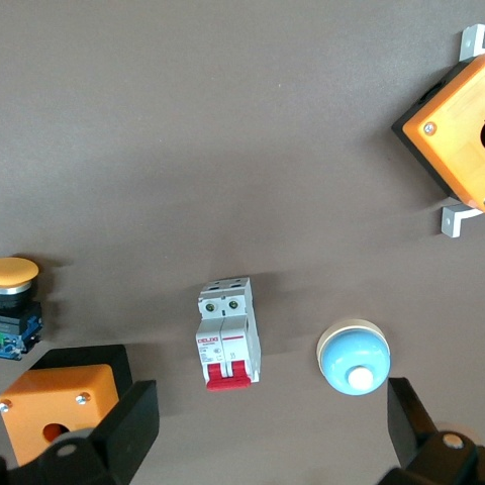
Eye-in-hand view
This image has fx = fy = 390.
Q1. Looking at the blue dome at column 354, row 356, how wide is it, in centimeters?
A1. 6.1

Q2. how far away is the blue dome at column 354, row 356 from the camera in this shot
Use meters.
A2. 0.319

